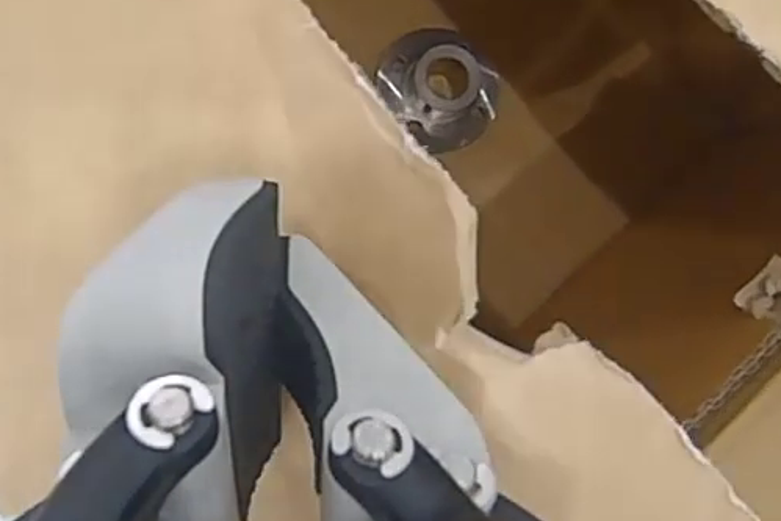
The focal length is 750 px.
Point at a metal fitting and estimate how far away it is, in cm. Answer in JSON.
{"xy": [440, 91], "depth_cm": 33.4}
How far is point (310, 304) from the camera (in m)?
0.12
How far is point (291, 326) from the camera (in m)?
0.11
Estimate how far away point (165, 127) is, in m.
0.15
